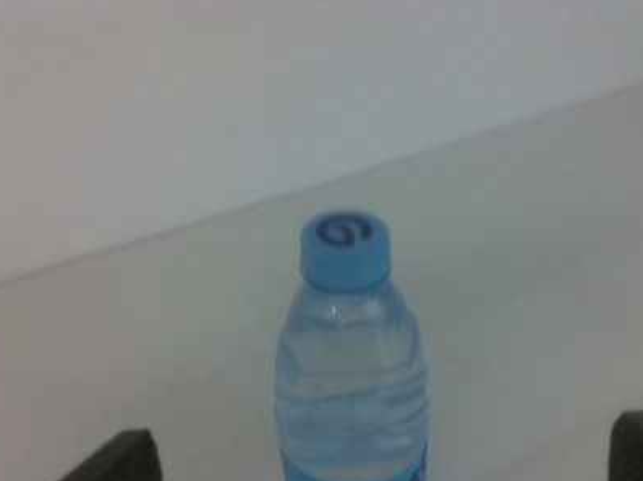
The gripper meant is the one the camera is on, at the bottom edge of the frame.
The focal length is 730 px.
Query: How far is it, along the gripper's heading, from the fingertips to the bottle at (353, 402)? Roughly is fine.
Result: 14 cm
